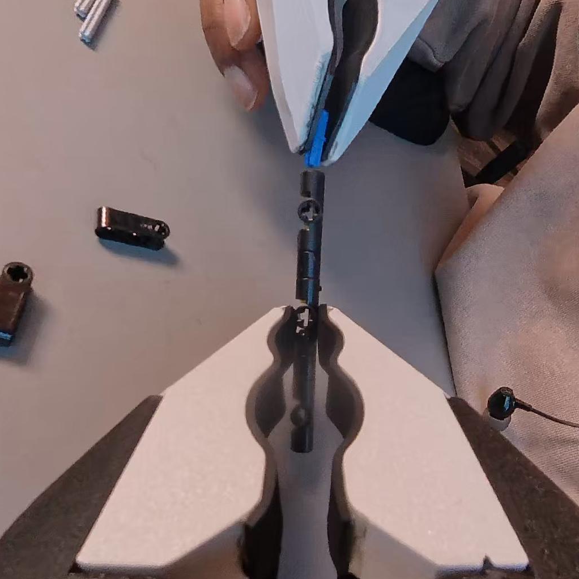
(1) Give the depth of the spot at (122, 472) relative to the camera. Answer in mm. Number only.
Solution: 75
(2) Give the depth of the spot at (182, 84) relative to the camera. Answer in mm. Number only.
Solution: 220
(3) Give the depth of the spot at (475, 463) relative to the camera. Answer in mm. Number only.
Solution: 75
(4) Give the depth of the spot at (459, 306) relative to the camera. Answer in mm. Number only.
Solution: 234
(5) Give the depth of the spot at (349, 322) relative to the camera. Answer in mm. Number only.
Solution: 120
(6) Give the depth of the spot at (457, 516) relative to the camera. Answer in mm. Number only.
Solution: 65
